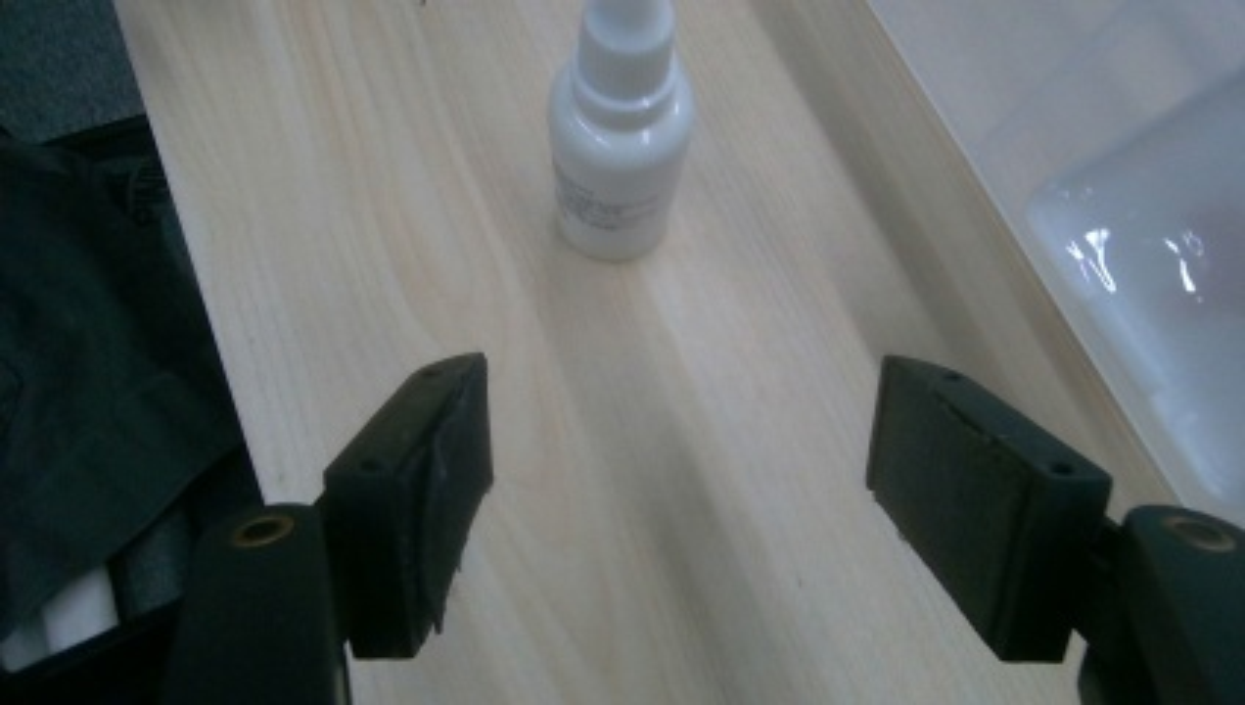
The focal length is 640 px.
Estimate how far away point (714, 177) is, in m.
0.18
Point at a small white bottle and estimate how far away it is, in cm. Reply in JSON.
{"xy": [621, 95], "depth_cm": 11.7}
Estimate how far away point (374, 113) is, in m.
0.18
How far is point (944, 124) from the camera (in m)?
0.19
